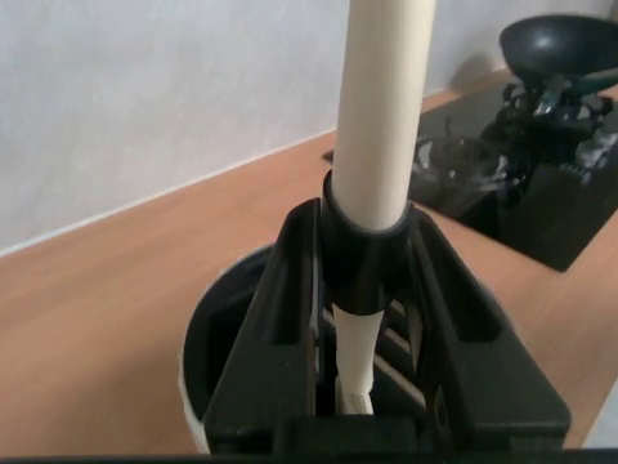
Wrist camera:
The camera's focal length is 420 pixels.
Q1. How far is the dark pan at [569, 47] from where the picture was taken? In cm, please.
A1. Approximately 81.2 cm.

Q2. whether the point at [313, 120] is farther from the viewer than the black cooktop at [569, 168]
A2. Yes

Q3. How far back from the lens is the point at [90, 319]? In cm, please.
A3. Roughly 41.4 cm.

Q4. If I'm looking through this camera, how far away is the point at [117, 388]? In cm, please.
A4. It's about 35.2 cm away.

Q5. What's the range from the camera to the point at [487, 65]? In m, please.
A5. It's roughly 0.997 m from the lens.

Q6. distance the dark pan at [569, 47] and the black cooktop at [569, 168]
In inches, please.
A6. They're about 14.1 in apart.

